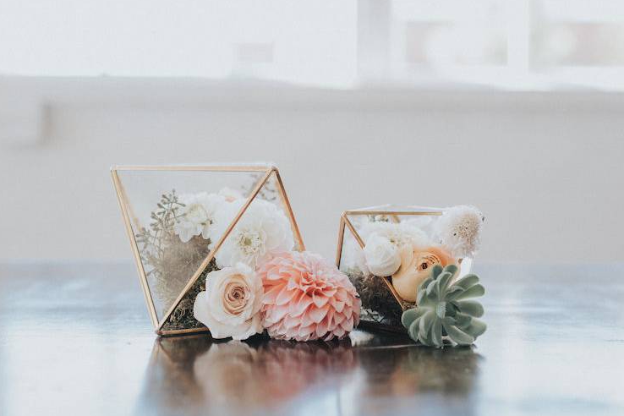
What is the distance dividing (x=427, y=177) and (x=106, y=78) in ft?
3.55

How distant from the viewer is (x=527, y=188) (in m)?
2.76

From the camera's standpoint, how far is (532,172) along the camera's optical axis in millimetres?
2753

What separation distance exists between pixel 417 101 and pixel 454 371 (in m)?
2.10

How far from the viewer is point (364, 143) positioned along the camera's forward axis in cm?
273

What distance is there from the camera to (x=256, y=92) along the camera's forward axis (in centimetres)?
270

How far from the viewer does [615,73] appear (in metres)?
2.86

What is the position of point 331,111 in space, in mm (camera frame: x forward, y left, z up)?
(2724, -62, 314)

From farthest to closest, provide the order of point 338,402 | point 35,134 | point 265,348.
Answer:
point 35,134 → point 265,348 → point 338,402

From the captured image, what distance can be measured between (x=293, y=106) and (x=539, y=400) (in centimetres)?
218

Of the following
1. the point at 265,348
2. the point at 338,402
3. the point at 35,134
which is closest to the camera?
the point at 338,402

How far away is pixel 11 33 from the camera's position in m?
2.79

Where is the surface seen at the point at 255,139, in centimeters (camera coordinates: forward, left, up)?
(273, 18, 22)

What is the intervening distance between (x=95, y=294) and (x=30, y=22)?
197 centimetres

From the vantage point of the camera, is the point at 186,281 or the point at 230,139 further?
the point at 230,139

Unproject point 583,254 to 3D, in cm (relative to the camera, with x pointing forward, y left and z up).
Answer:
(278, -90, -15)

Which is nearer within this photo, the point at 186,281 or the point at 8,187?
the point at 186,281

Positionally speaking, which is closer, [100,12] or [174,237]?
[174,237]

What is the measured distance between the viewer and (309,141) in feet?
8.95

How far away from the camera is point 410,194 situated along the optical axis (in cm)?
275

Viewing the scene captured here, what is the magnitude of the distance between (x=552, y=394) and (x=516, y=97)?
2213mm

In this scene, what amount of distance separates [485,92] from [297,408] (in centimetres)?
228

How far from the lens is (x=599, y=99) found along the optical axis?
272 centimetres
